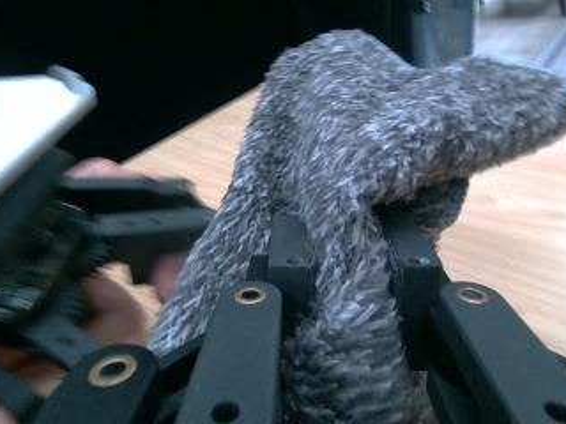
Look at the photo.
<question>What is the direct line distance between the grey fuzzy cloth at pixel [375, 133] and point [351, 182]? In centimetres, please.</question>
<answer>1.4 centimetres</answer>
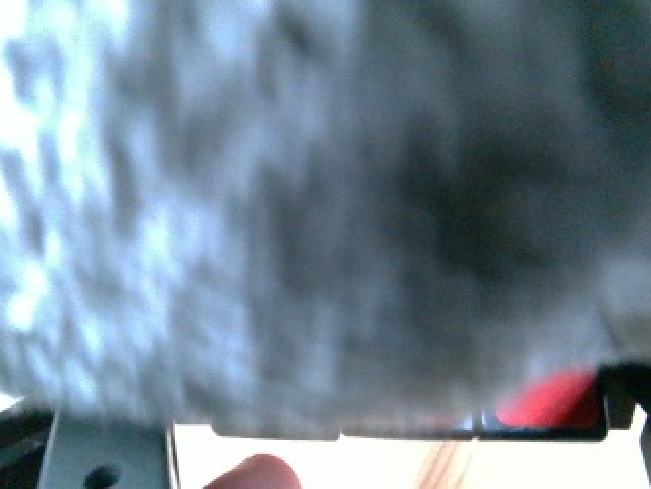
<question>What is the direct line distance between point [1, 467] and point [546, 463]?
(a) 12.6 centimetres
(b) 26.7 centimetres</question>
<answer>a</answer>
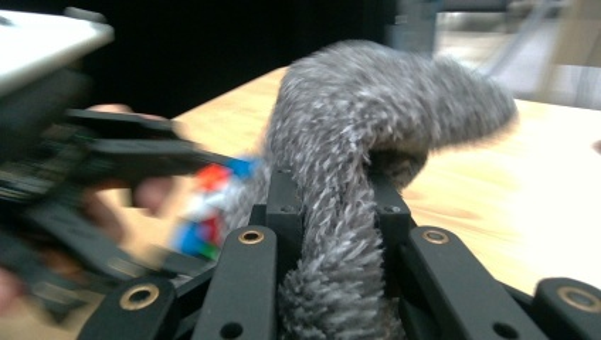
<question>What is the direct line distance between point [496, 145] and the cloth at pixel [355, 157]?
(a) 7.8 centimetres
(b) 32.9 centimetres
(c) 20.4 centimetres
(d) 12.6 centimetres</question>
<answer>b</answer>
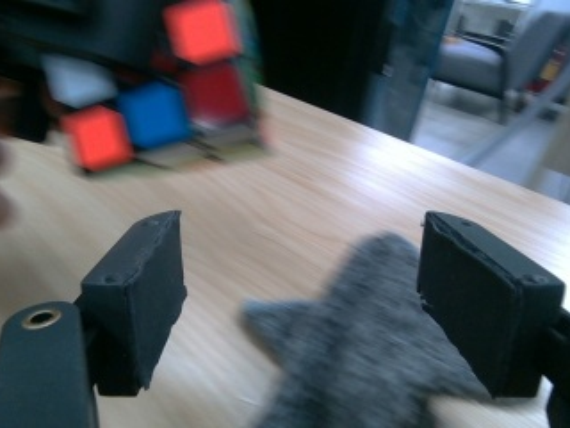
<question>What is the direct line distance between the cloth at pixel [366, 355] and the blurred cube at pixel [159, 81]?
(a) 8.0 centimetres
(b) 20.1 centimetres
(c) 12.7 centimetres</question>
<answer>c</answer>
